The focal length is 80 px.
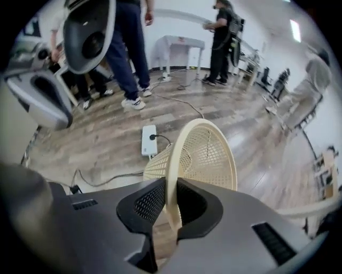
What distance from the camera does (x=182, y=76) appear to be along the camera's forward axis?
136.8 centimetres

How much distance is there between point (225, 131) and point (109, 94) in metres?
1.504

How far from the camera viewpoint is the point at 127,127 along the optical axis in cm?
59.0

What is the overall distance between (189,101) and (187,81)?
0.654 meters

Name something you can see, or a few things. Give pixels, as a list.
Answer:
- wastebasket (205, 156)

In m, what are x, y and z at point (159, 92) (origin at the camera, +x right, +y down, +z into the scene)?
(-0.161, -0.544, 0.917)

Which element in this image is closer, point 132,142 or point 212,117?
point 132,142

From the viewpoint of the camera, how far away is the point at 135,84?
0.587 m

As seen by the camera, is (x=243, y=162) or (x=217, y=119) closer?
(x=243, y=162)

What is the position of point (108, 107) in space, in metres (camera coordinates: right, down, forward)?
(-0.752, -0.343, 0.760)

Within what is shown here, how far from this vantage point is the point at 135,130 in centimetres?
57.6

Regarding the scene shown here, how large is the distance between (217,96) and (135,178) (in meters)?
1.268

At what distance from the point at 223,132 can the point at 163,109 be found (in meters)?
0.561

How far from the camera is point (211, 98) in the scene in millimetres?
881

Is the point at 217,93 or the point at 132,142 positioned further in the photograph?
the point at 217,93

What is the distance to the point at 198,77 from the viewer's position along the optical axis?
1.374m

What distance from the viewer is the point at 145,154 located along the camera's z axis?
0.447 m

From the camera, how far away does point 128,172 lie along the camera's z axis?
40.3cm
